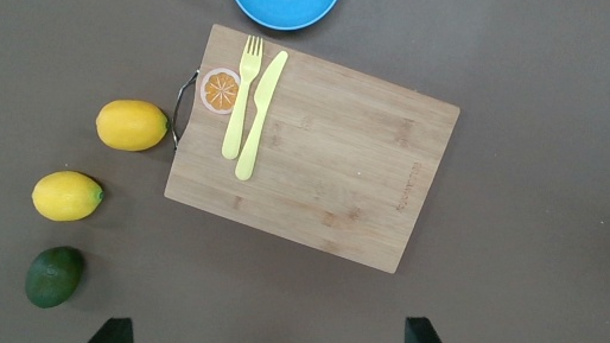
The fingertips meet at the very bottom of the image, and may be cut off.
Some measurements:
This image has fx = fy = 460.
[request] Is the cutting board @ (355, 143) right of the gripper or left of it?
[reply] right
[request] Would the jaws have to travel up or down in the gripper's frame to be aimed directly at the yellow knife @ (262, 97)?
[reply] up
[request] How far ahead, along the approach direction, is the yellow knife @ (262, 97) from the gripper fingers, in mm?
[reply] about 430 millimetres
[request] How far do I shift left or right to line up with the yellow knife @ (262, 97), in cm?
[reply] left 3.7 centimetres
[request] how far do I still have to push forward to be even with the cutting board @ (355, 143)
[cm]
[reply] about 43.3 centimetres
